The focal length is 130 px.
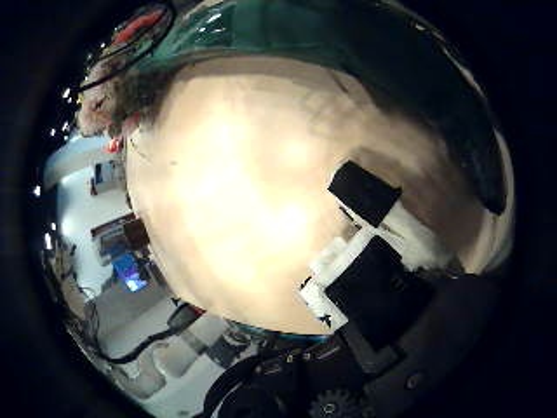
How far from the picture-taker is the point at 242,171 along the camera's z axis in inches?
3.44

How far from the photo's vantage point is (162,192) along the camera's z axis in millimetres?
171

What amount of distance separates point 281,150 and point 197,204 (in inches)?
4.08

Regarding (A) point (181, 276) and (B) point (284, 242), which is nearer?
(B) point (284, 242)

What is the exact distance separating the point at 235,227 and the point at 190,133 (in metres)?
0.101

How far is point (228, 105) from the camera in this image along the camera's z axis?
0.078m

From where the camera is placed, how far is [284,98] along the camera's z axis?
61 millimetres

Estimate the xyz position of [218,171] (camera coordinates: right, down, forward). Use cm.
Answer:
(-4.4, -2.7, 9.8)

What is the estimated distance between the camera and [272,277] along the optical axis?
0.104 meters

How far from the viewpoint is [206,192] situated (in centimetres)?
11.2

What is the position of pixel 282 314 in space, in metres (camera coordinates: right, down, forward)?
(0.009, 0.117, 0.116)

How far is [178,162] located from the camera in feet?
0.411

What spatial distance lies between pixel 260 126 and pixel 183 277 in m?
0.361

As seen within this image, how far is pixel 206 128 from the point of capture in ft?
0.304

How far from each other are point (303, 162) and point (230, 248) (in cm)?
9.9

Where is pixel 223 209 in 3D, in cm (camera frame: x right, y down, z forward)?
(-4.3, 0.3, 10.7)

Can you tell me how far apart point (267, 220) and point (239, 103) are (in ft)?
0.274

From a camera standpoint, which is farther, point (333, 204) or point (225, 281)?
point (225, 281)

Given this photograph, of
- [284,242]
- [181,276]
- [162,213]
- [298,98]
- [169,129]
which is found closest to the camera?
[298,98]

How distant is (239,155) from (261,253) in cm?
7.5

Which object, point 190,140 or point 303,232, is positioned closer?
point 303,232

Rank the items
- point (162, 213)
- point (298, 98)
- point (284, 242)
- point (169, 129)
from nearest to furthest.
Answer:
point (298, 98) → point (284, 242) → point (169, 129) → point (162, 213)

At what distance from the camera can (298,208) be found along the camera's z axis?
0.077 m
